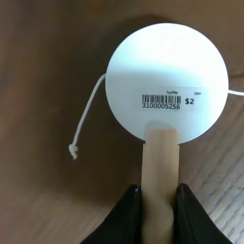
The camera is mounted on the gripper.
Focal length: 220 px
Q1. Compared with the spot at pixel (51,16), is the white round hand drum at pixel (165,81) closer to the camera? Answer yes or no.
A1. Yes

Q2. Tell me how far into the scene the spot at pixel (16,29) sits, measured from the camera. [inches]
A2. 4.9 inches

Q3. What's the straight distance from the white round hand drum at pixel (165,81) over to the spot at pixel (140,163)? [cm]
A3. 4.4 centimeters

